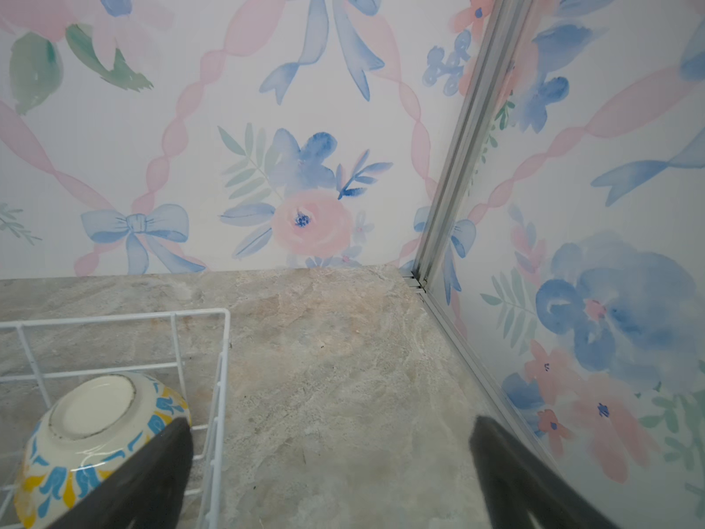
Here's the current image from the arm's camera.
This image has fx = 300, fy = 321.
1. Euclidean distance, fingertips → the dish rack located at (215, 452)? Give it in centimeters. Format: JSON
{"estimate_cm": 12}
